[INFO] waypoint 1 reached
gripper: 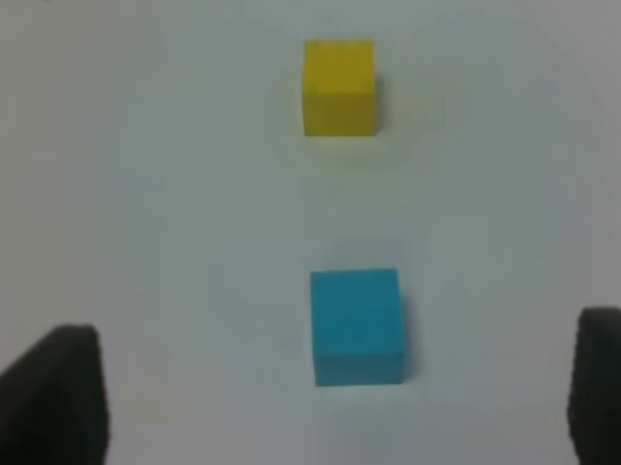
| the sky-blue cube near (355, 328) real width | 40 mm. |
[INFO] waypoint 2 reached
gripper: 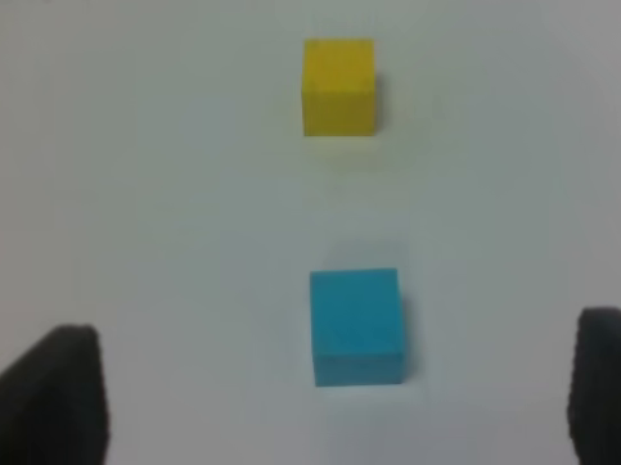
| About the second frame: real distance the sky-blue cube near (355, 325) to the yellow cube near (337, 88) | 140 mm. |
